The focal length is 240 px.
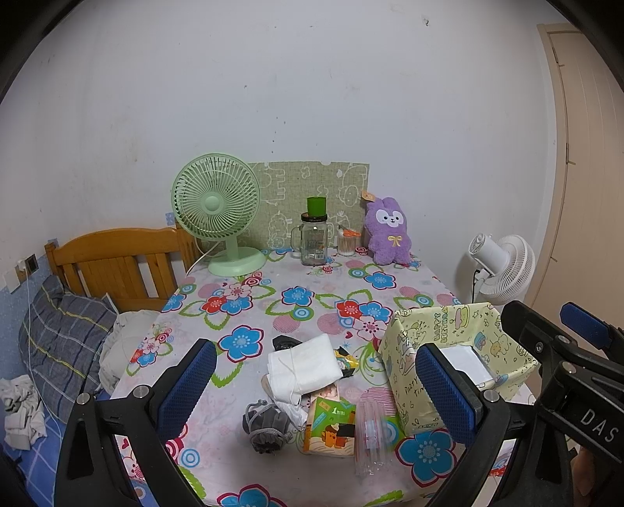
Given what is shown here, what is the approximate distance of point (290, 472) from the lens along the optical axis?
0.20 metres

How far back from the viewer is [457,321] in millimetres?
336

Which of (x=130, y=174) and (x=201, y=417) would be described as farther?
(x=130, y=174)

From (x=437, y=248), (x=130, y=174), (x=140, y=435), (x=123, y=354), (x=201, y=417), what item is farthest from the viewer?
(x=437, y=248)

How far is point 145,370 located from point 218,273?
0.35 m

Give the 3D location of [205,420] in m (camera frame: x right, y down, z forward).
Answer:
(-0.149, 0.202, 0.257)

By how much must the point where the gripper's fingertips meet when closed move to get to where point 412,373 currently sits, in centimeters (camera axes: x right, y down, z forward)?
(11.2, 7.9, 10.9)

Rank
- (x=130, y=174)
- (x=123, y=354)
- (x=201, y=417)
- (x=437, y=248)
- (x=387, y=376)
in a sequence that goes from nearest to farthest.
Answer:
(x=201, y=417)
(x=387, y=376)
(x=123, y=354)
(x=130, y=174)
(x=437, y=248)

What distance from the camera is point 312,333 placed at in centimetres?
42.9

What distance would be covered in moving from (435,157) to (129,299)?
131.2 centimetres

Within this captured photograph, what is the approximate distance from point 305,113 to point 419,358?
72.5cm

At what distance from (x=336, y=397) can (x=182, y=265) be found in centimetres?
72.5

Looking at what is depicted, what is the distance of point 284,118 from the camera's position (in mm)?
608

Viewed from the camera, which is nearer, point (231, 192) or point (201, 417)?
point (201, 417)

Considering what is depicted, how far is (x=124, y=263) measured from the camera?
719 mm

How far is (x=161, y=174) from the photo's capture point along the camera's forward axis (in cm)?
63.2

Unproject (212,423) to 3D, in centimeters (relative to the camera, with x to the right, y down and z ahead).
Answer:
(-13.7, 20.4, 25.5)

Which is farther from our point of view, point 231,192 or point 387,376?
point 231,192

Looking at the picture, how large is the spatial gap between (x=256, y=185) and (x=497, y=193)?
94.4cm

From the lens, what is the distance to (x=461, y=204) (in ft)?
2.53

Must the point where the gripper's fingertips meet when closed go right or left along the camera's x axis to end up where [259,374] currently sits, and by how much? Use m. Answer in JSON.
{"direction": "left", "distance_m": 0.085}

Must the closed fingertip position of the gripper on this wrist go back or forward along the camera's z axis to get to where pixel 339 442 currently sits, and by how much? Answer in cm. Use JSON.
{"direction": "forward", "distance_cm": 9.0}

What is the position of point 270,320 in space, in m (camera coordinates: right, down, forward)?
(-0.087, 0.095, 0.461)

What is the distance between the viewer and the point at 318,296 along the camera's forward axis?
0.54 metres

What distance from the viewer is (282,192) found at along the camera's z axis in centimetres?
71.5

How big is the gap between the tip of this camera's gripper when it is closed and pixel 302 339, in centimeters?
29.8
